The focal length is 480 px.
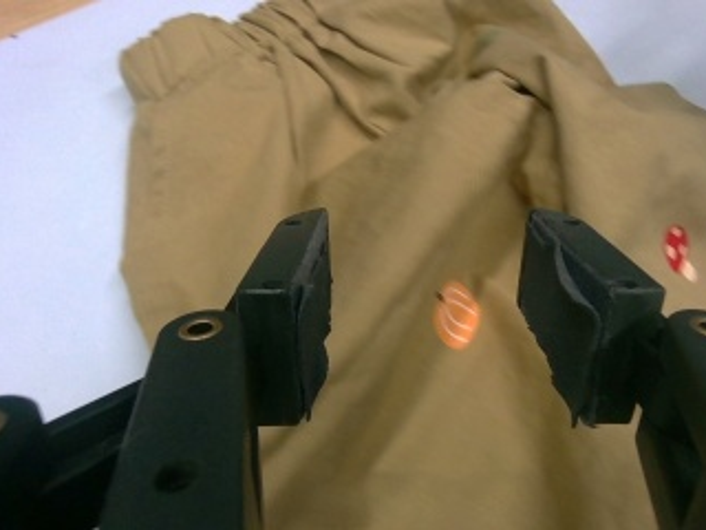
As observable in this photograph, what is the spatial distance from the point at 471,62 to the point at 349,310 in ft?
0.447

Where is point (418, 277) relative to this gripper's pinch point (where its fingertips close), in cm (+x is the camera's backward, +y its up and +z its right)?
(-5.6, -0.2, 0.4)

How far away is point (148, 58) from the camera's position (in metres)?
0.232

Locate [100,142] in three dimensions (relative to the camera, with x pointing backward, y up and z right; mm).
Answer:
(-239, 59, -120)

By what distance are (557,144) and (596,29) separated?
0.195 meters

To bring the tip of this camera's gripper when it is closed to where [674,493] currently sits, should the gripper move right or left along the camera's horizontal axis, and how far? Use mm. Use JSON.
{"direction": "right", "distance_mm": 26}

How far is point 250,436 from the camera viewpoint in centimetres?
6.1

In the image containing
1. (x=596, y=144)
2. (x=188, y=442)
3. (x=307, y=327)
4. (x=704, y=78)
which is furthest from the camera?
(x=704, y=78)

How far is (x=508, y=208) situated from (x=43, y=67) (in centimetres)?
25.0

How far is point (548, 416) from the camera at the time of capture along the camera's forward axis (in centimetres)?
18.0

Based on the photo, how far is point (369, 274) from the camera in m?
0.159

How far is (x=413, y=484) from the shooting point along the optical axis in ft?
0.545

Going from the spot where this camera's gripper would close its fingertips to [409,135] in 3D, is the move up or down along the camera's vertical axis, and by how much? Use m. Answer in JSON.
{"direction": "up", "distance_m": 0.053}

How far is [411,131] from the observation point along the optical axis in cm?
18.8

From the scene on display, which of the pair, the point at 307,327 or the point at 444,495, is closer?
the point at 307,327

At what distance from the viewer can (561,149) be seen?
182 millimetres

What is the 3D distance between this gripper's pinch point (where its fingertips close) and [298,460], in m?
0.081

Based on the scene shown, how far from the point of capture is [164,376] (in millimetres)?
66

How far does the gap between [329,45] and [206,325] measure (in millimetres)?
209

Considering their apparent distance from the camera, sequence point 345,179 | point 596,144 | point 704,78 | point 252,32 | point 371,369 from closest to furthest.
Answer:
point 371,369
point 596,144
point 345,179
point 252,32
point 704,78

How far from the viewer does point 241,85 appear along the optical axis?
22.2 centimetres

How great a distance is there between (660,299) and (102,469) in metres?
0.086

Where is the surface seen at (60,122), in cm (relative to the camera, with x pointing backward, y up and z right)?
(-24.4, 6.9, -14.1)

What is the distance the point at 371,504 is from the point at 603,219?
5.25 inches

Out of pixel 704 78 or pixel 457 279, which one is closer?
pixel 457 279

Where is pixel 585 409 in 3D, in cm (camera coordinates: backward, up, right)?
(-8.2, -2.6, 4.1)

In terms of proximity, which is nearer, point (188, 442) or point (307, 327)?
point (188, 442)
